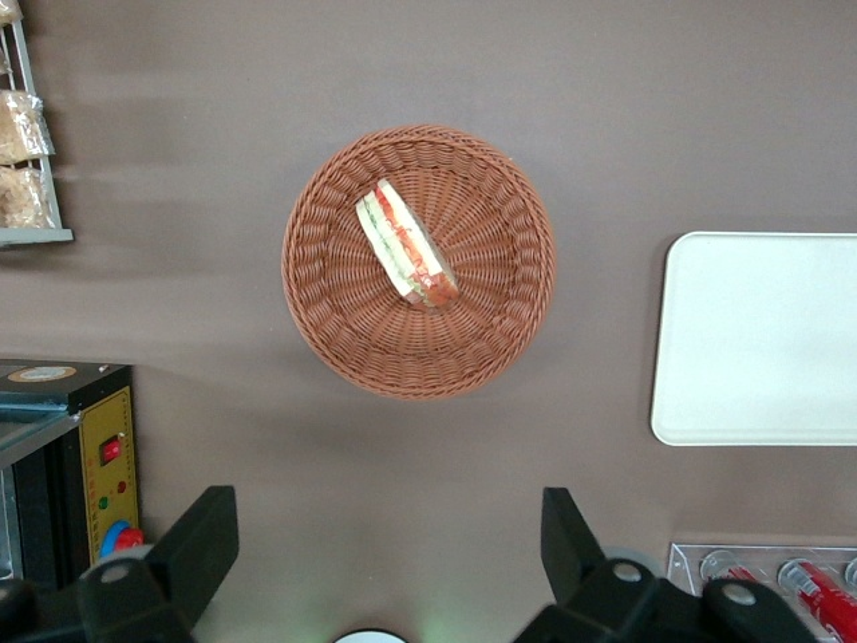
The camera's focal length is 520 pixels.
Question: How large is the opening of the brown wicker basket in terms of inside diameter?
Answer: 275 mm

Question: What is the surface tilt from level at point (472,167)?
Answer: 63 deg

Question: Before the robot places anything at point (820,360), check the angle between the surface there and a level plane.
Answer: 0 deg

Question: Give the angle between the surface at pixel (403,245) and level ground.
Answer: 44 deg

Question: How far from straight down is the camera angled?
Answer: 10 deg

